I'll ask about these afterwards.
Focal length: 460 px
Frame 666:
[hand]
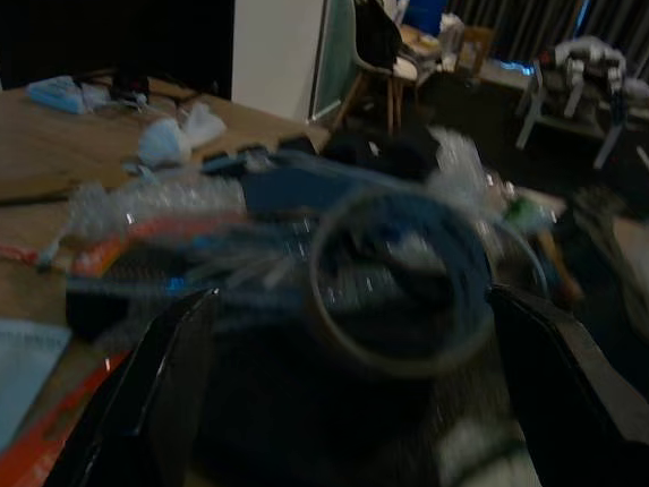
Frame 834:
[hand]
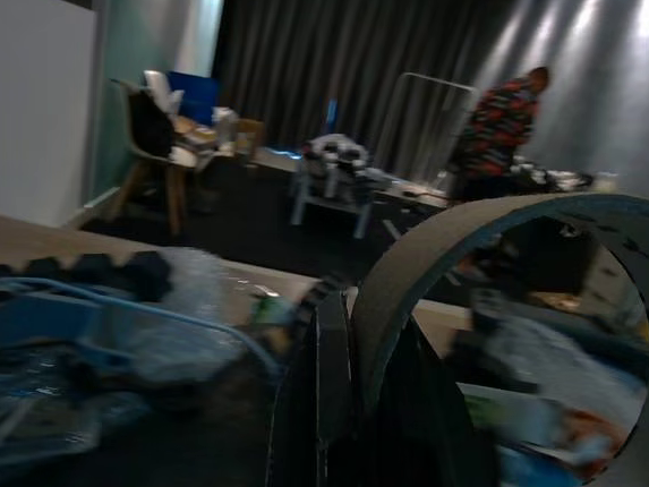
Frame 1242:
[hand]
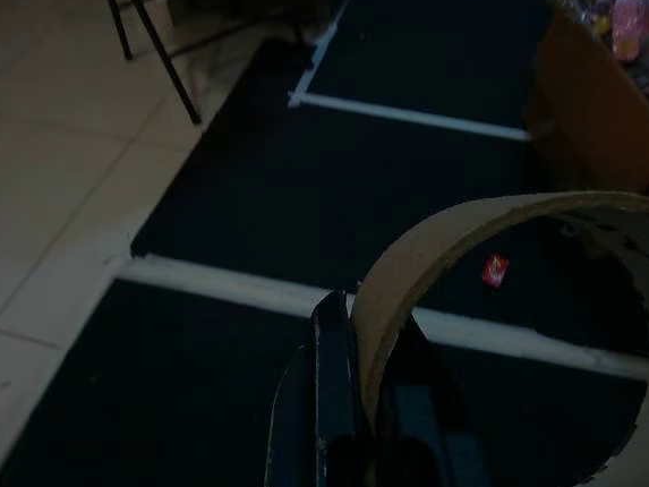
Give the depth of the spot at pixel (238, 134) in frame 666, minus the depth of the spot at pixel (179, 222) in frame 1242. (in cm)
-46.9
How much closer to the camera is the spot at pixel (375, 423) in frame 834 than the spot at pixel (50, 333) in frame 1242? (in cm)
83.4
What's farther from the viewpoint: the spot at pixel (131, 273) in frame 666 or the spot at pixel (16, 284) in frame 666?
spot at pixel (16, 284) in frame 666
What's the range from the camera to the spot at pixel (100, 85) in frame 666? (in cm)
58.3
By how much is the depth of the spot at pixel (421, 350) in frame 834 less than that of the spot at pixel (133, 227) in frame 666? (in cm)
20.4
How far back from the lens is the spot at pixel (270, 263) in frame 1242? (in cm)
96.7
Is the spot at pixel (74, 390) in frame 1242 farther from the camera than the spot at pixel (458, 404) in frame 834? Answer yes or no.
yes
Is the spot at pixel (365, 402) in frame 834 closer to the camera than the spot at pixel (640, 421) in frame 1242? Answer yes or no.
yes
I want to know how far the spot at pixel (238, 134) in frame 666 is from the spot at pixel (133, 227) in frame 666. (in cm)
31.9
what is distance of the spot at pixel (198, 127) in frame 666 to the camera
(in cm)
51.6
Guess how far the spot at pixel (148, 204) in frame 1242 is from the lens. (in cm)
108.6
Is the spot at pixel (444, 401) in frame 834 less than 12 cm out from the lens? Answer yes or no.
yes
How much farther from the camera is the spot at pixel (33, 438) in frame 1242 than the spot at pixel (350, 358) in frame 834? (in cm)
70.8
